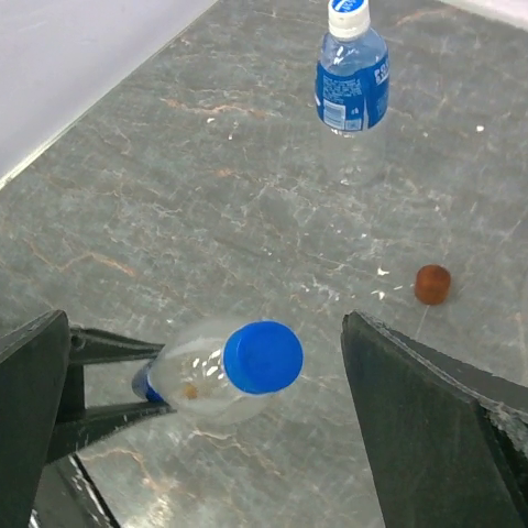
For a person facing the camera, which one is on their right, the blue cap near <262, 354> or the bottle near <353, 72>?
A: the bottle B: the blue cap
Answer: B
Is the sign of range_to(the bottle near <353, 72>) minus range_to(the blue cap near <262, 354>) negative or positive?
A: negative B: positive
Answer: B
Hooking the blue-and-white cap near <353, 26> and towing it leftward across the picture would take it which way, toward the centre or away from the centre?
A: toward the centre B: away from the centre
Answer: A
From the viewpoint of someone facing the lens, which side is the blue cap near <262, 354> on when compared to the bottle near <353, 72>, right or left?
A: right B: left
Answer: A
